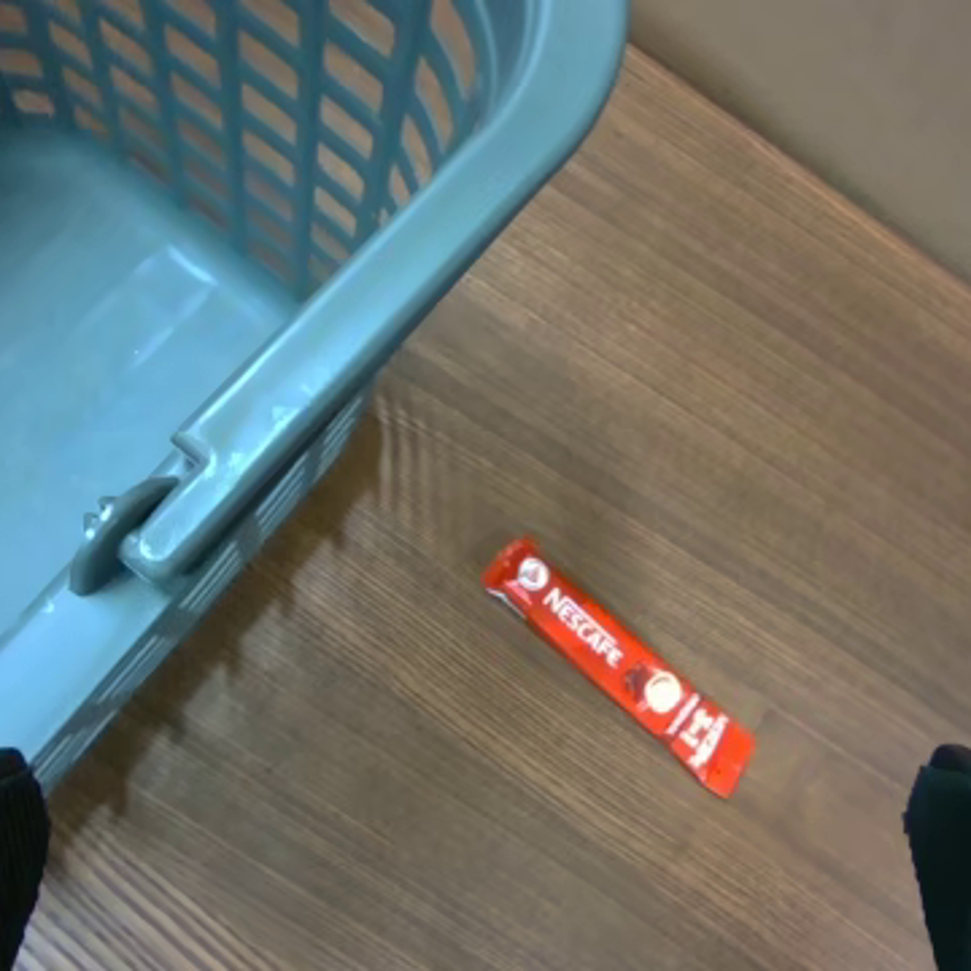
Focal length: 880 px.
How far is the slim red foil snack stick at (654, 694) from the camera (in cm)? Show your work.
Actual size ≈ 15.6 cm
Edges: (498, 556), (740, 770)
Size in the image = √((740 - 498)² + (770 - 556)²) = 323 px
Distance from the camera = focal length × actual size / size in the image = 880 × 15.6 / 323 = 42.5 cm
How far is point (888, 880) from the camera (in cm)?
42.2
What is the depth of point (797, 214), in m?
0.514
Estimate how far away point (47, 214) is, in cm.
41.8
